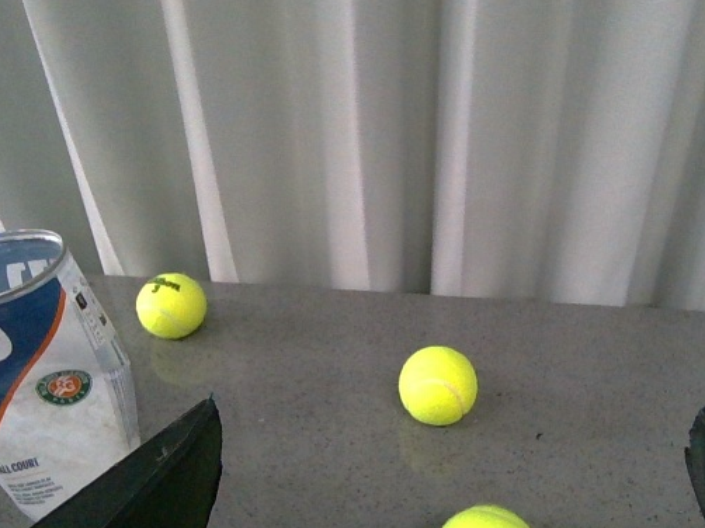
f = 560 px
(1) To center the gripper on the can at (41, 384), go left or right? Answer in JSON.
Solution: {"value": "left"}
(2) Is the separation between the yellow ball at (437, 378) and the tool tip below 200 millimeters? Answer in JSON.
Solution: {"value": false}
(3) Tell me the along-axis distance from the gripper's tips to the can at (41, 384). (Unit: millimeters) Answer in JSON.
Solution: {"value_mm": 159}
